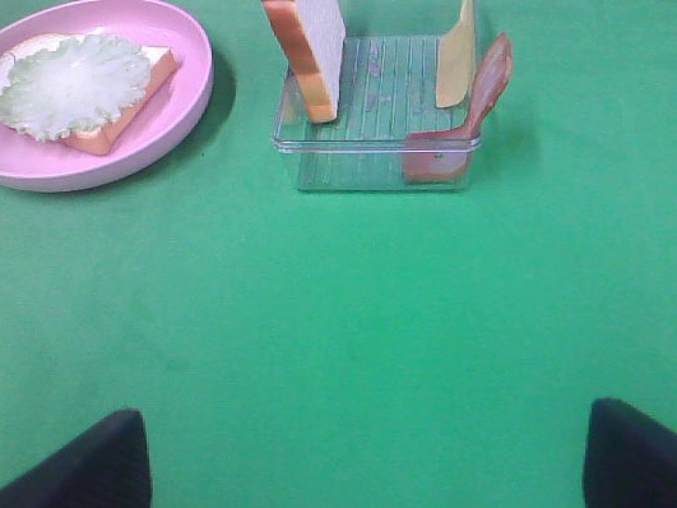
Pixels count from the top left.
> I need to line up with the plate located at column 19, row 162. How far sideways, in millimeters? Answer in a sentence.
For the fingers to line up with the plate located at column 19, row 162, the hand should shift 239 millimeters left.
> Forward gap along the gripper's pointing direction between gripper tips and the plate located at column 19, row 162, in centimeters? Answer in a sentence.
The forward distance from the fingertips along the gripper's axis to the plate located at column 19, row 162 is 37.0 centimeters.
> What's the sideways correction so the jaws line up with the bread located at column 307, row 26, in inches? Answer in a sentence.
The lateral move that lines the hand up with the bread located at column 307, row 26 is 1.1 inches left.
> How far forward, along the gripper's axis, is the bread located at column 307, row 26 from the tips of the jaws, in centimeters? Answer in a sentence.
In the pointing direction, the distance still to close between the jaws and the bread located at column 307, row 26 is 35.1 centimeters.
